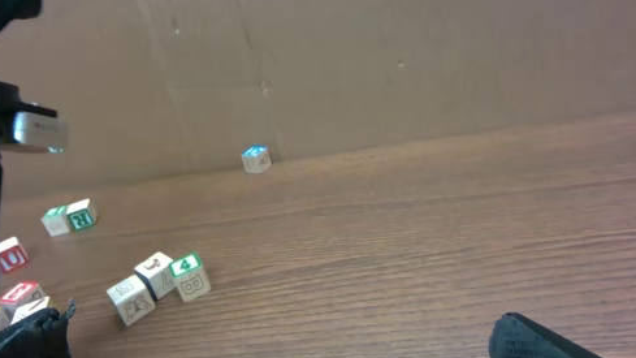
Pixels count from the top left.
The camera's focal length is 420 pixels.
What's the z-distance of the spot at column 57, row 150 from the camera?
30.0 centimetres
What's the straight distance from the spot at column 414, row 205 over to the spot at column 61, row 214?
47.7 centimetres
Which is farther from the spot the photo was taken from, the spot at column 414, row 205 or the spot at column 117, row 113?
the spot at column 117, row 113
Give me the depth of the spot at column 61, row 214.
57.1 centimetres
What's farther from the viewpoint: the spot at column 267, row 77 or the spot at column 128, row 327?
the spot at column 267, row 77
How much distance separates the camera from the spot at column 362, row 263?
39.7 centimetres
